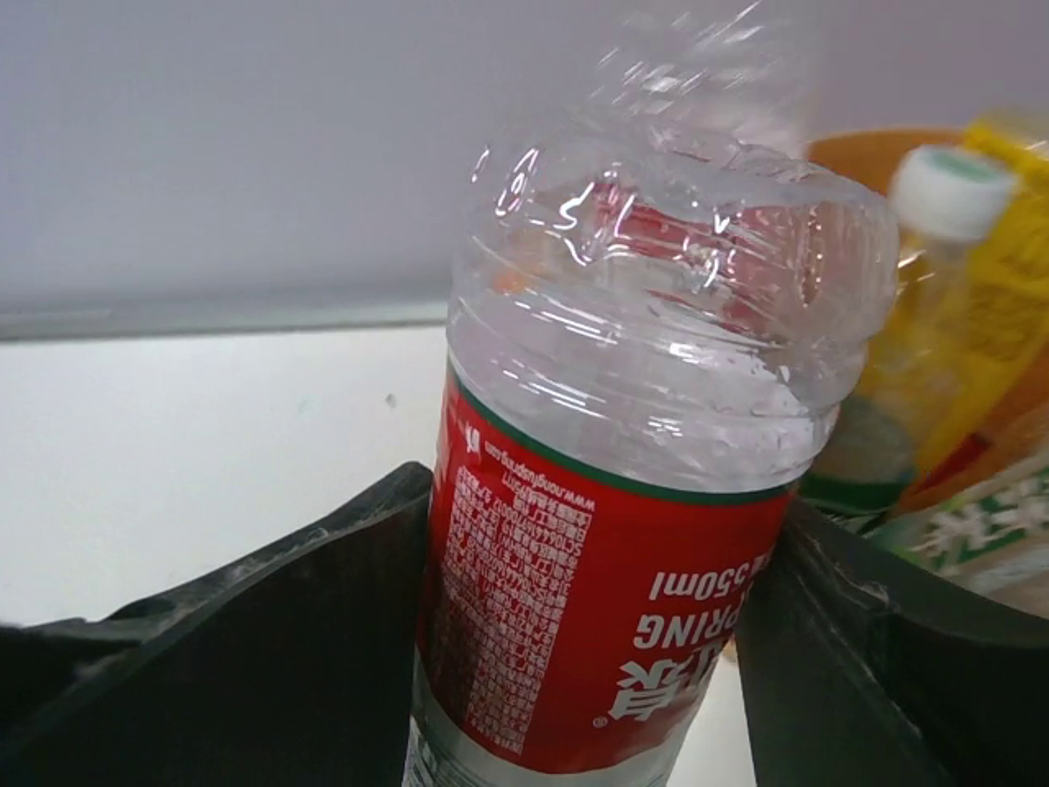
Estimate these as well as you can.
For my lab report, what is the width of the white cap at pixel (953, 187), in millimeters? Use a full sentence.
Side to side, the width of the white cap at pixel (953, 187) is about 33 mm.
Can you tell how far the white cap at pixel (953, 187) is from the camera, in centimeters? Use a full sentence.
Seen from the camera, the white cap at pixel (953, 187) lies at a depth of 21.1 cm.
